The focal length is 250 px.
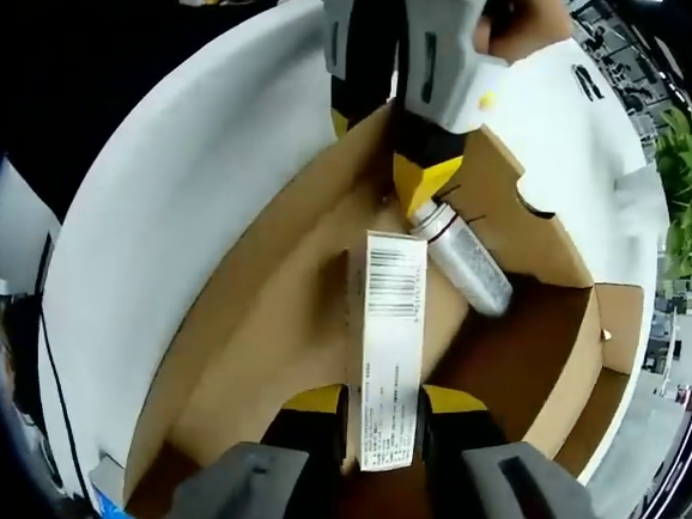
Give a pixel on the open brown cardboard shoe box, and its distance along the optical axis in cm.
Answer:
[259, 341], 15.1 cm

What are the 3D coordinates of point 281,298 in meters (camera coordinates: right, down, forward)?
(-0.041, 0.024, 0.157)

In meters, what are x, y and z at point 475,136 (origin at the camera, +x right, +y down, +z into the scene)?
(0.060, -0.060, 0.099)

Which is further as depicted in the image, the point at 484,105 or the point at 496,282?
the point at 496,282

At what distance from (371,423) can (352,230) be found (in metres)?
0.118

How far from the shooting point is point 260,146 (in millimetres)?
164

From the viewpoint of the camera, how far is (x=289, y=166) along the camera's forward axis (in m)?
0.167

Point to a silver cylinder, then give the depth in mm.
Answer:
(465, 266), 152 mm

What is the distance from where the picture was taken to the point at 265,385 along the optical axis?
14.9cm

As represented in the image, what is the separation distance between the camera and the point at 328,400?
0.289 feet

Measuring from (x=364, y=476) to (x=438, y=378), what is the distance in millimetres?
101

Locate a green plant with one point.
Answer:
(690, 179)

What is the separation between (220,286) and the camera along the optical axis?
8.4cm

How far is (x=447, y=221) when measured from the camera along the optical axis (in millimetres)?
150

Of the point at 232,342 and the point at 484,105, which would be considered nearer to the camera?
the point at 484,105

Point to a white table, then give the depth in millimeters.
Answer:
[163, 233], 147 millimeters

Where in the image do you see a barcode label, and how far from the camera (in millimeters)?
(392, 284), 103 millimeters

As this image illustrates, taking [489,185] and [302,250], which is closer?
[489,185]

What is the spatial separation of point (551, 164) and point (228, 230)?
357 millimetres

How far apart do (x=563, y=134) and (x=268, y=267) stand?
1.432 feet

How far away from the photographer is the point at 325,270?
163 mm

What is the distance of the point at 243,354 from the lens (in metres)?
0.149
